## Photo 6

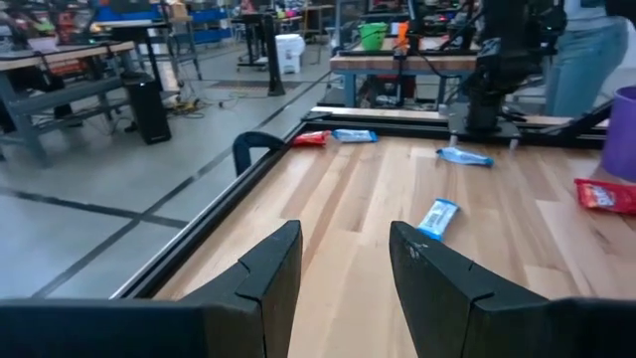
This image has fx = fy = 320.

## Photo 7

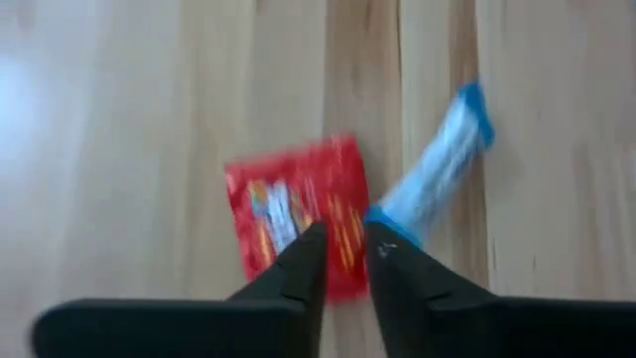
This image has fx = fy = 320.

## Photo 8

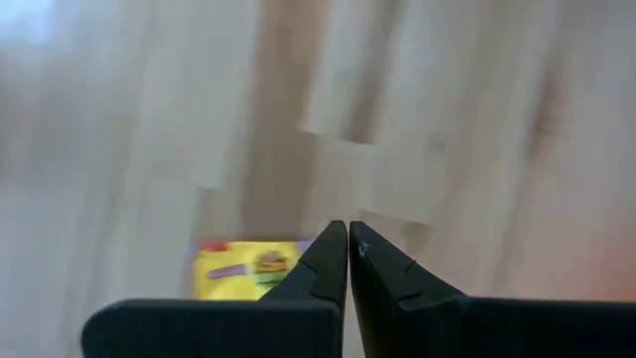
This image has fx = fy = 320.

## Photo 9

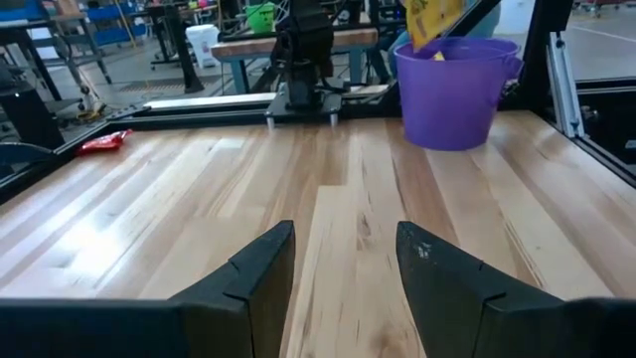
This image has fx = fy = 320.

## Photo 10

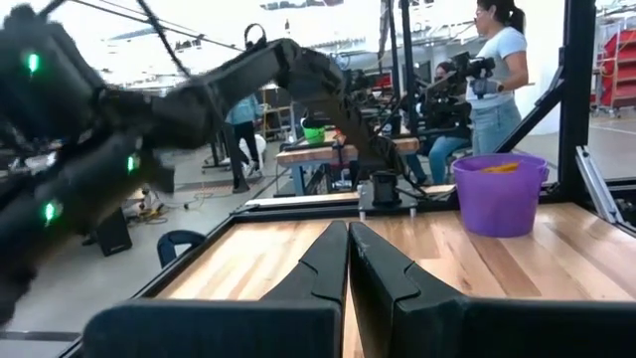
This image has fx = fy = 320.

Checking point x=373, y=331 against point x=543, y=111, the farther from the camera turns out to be point x=543, y=111.
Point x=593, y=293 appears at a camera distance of 373 mm.
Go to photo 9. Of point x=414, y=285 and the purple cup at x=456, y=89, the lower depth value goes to point x=414, y=285.
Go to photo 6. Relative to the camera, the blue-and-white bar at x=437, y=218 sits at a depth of 408 mm.
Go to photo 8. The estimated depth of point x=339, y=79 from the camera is 204 mm.
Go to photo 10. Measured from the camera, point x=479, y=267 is 460 mm away.
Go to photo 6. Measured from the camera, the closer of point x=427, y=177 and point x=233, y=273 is point x=233, y=273.
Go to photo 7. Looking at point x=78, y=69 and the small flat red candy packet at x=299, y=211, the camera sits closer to the small flat red candy packet at x=299, y=211.
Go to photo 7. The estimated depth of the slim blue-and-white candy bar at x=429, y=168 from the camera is 150 mm.
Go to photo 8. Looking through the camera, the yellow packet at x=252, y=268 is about 200 mm away.
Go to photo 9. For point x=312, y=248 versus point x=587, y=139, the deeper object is point x=587, y=139.
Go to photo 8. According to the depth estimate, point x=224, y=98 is 208 mm from the camera.
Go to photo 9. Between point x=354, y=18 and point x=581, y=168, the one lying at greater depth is point x=354, y=18.
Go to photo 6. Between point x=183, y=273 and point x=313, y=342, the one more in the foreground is point x=313, y=342.
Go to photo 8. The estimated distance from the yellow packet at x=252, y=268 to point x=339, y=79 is 131 mm.
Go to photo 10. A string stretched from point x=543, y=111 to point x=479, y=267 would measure 348 mm.
